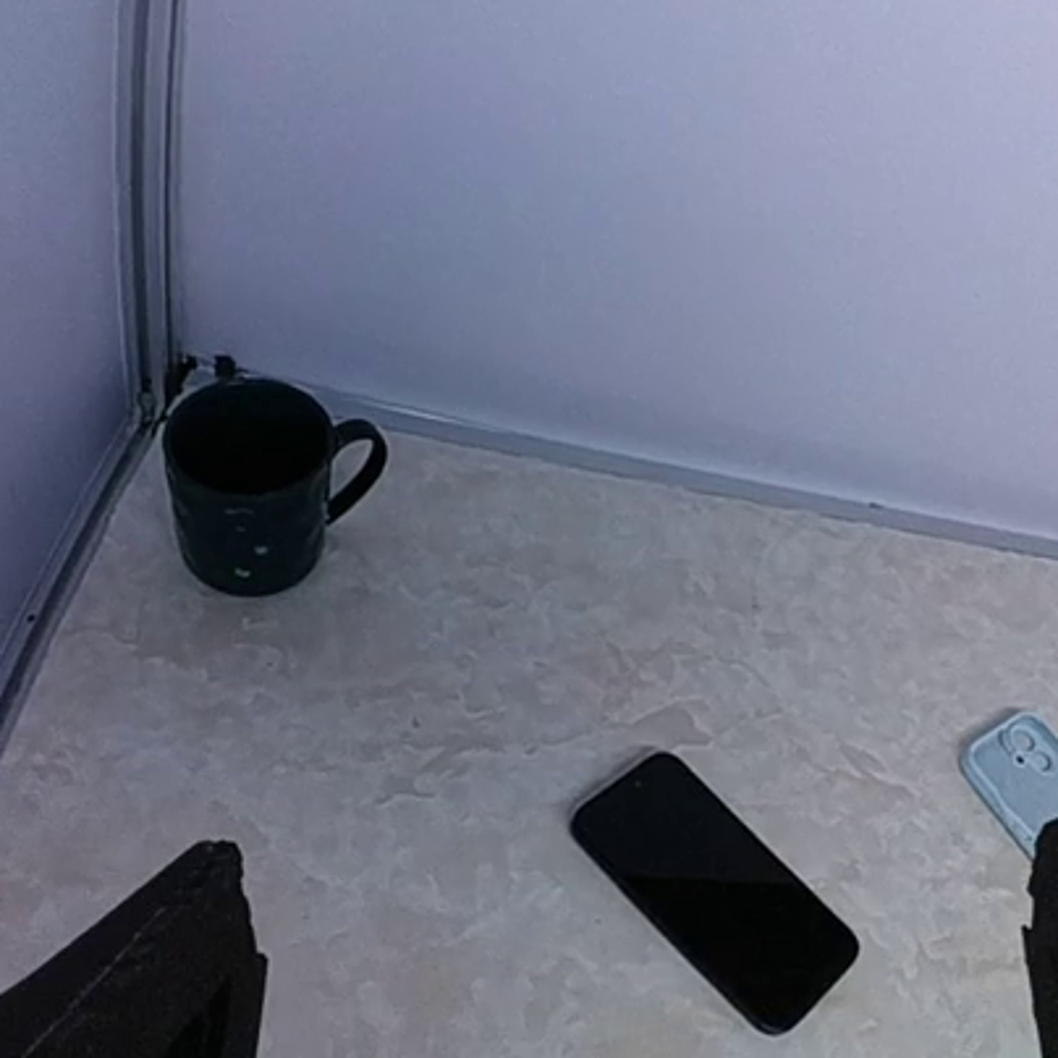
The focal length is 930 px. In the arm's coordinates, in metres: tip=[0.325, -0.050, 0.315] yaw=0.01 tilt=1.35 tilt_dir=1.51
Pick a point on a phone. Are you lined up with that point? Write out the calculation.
Phone: pixel (663, 836)
Where the gripper would land if lowered vertically: below the image
Error right in the image ≈ 0.102 m
Error up in the image ≈ 0.163 m
Image right, in the arm's axes = (cos(yaw), sin(yaw)) = (cos(0.01), sin(0.01)) = (1.000, 0.010)
Image up, in the arm's axes = (-sin(yaw), cos(yaw)) = (-0.010, 1.000)
Move = error right × image right + error up × image up = 0.102 × (1.000, 0.010) + 0.163 × (-0.010, 1.000) = (0.100, 0.164) m
New position = tip + move = (0.325, -0.050) + (0.100, 0.164) = (0.425, 0.114) m
Length of the move = √(0.100² + 0.164²) = 0.192 m
Lined up (within 0.02 m)? 0.192 ≥ 0.02, so no
